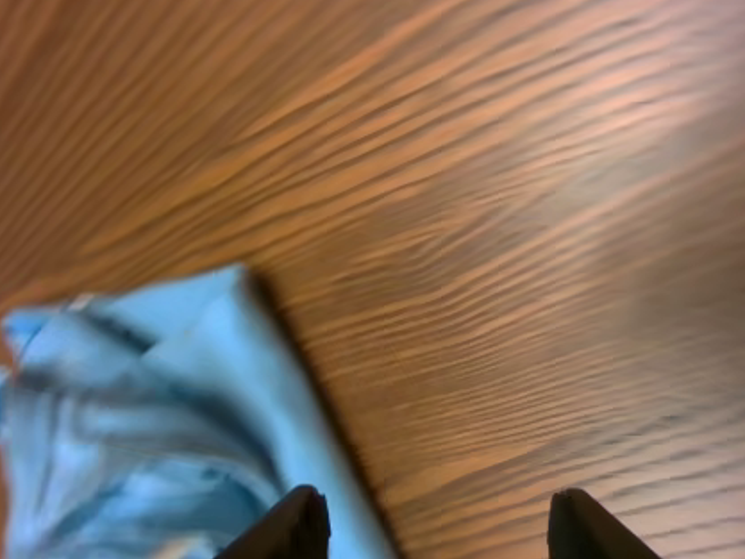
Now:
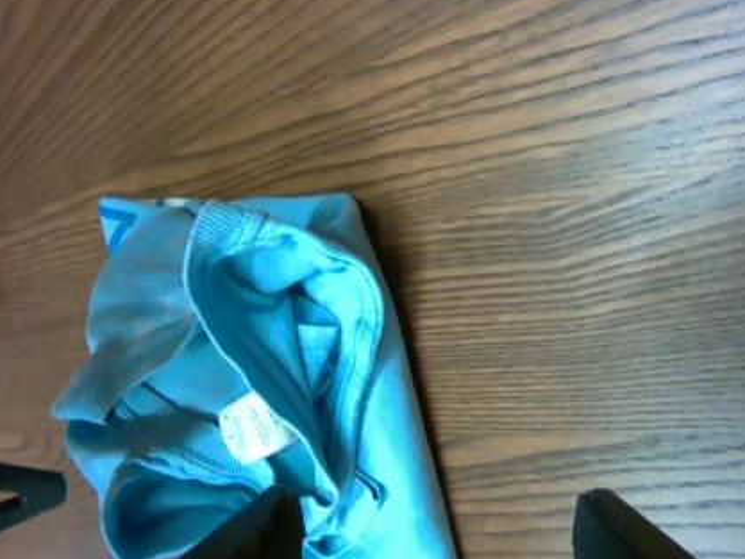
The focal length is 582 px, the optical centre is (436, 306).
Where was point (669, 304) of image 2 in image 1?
[541, 312]
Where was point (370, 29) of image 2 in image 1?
[224, 109]
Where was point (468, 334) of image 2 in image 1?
[375, 376]
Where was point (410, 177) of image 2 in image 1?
[289, 240]
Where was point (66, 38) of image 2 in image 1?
out of view
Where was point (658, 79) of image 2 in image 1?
[481, 111]
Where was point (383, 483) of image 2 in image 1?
hidden
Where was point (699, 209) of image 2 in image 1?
[545, 221]
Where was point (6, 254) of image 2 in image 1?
out of view
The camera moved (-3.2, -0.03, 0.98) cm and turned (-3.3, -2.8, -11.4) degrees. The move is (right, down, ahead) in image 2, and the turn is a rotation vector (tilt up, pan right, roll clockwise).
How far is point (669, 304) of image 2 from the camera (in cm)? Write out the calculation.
In image 1: (541, 312)
Lens distortion: small
Without the rotation = (541, 312) rotated by (3.3, 2.8, 11.4) degrees = (571, 302)
Shift in x = 571 − 669 = -98 px
Pixels from centre = 571 − 436 = 135 px
Depth = (focal length × move right − pixels from centre × move ahead) ÷ shift = (582 × (-3.2) − 135 × 0.98) ÷ (-98) = (-1862.4 − 132.3) ÷ (-98) = -1994.7 ÷ (-98) = 20.4 cm
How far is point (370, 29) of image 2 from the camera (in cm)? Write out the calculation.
In image 1: (224, 109)
Lens distortion: small
Without the rotation = (224, 109) rotated by (3.3, 2.8, 11.4) degrees = (297, 38)
Shift in x = 297 − 370 = -73 px
Pixels from centre = 297 − 436 = -139 px
Depth = (focal length × move right − pixels from centre × move ahead) ÷ shift = (582 × (-3.2) − (-139) × 0.98) ÷ (-73) = (-1862.4 − (-136.22)) ÷ (-73) = -1726.18 ÷ (-73) = 23.6 cm
